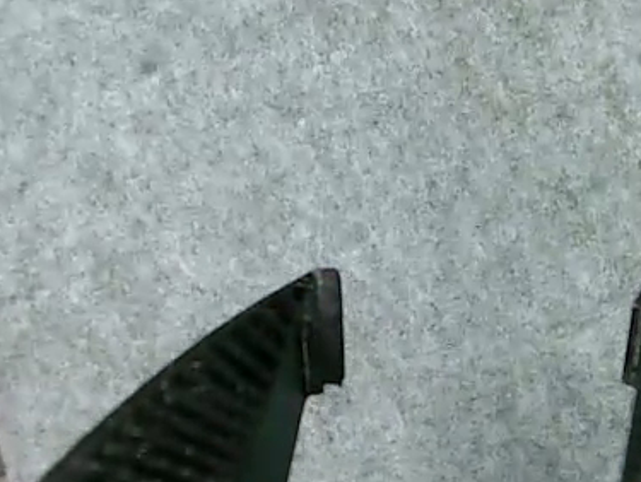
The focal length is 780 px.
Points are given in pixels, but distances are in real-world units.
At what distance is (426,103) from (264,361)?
0.163m

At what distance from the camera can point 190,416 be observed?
3.97 inches

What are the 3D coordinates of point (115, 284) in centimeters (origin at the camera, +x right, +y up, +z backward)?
(-6.4, -1.3, -25.2)

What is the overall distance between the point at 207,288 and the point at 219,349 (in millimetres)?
140

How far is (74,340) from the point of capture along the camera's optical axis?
252 mm

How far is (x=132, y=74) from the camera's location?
0.838 feet

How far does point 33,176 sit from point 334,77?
4.06 inches

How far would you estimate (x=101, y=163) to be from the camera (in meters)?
0.254

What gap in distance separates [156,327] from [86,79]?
84mm

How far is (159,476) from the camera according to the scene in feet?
0.300

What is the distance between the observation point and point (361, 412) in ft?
0.846

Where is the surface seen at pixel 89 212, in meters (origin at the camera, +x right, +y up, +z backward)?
(-0.073, 0.009, -0.254)

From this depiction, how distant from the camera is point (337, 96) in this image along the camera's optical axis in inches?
10.29

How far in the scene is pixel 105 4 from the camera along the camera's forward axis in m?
0.257

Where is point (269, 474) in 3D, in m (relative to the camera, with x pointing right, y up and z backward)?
(-0.006, -0.030, -0.104)

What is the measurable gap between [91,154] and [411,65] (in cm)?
10.9

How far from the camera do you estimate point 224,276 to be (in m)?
0.253

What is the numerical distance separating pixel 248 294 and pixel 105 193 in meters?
0.056
